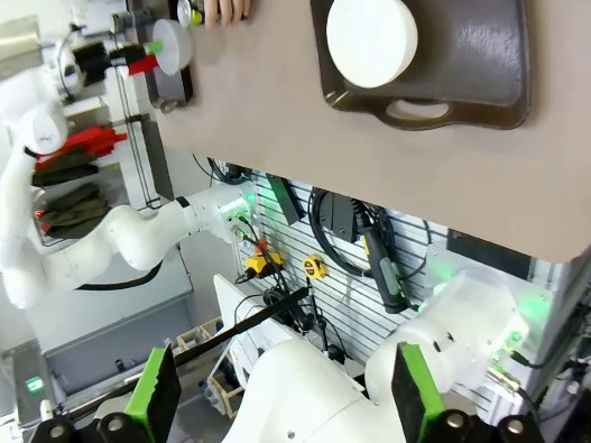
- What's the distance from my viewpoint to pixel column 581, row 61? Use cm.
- 27.3 centimetres, roughly.
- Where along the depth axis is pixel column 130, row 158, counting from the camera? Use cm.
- 426.3 centimetres.
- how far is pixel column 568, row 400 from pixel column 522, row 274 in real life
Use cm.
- It comes to 103.1 centimetres.
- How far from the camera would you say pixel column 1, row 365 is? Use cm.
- Its depth is about 392.3 centimetres.
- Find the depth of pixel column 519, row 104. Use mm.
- Depth: 333 millimetres.
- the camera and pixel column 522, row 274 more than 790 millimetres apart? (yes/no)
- No
